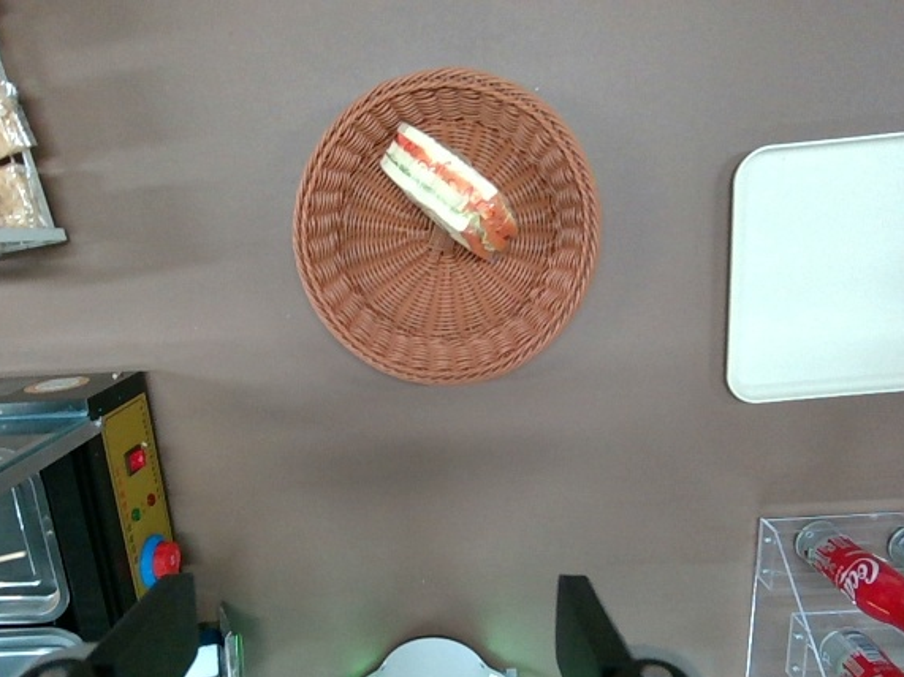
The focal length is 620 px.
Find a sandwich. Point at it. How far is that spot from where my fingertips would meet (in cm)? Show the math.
Where the fingertips would meet: pixel (381, 584), depth ≈ 16.3 cm
Sandwich: pixel (452, 190), depth ≈ 51.9 cm
Ahead = object depth − fingertip depth = 51.9 − 16.3 = 35.6 cm
Right of the fingertips ≈ 3.3 cm
Down from the fingertips ≈ -22.0 cm
Total distance = √(ahead² + right² + down²) = √(35.6² + 3.3² + (-22.0)²) = 42.0 cm
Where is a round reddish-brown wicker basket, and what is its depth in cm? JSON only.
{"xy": [391, 301], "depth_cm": 64.6}
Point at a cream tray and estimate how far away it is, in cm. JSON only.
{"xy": [835, 268], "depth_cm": 63.6}
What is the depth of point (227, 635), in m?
0.721
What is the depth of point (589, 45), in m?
0.589
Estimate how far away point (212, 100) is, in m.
0.612
